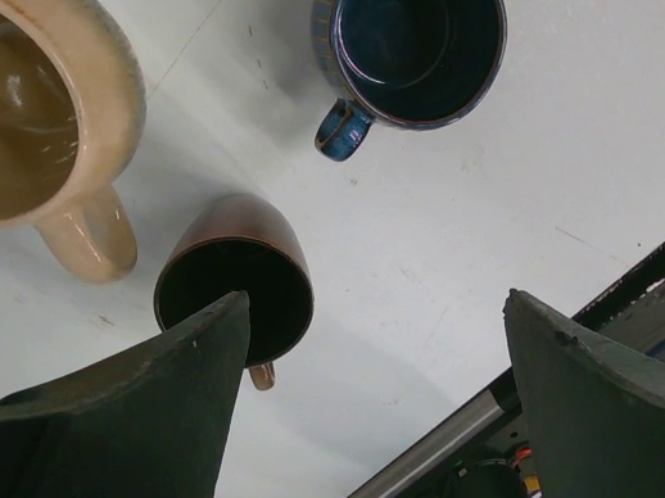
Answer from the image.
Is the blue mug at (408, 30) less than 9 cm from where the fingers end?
No
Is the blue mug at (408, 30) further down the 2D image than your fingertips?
No
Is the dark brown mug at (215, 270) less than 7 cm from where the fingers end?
No
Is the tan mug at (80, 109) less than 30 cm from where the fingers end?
Yes
